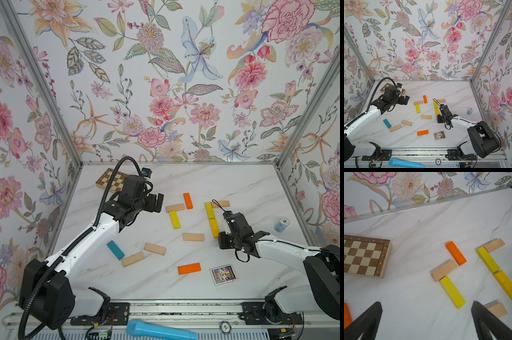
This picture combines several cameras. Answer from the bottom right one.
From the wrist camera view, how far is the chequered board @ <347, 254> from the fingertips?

From the fingertips, the distance to the chequered board @ <347, 254> comes to 32.5 cm.

